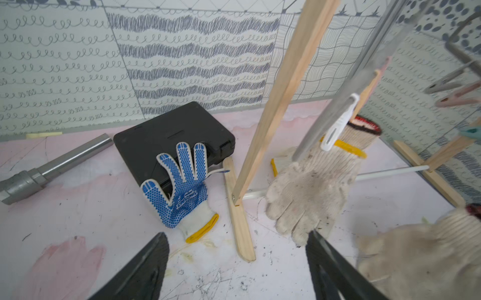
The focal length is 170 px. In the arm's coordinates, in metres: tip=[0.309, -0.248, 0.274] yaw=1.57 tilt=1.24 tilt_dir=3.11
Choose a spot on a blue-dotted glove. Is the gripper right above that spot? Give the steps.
Blue-dotted glove: pixel (179, 187)
Where the gripper would land: (222, 293)
Offset right in the image ≈ -0.094 m
Offset up in the image ≈ 0.145 m
Image right, in the arm's axes = (cos(yaw), sin(yaw)) = (cos(1.57), sin(1.57)) = (0.001, 1.000)
Image up, in the arm's axes = (-sin(yaw), cos(yaw)) = (-1.000, 0.001)
Move = offset right × image right + offset up × image up = -0.094 × (0.001, 1.000) + 0.145 × (-1.000, 0.001) = (-0.145, -0.094) m
Goal = tip + move = (0.309, -0.248) + (-0.145, -0.094) = (0.164, -0.342) m
Length of the move = √((-0.145)² + (-0.094)²) = 0.173 m
Lined up (within 0.02 m)? 0.173 ≥ 0.02, so no
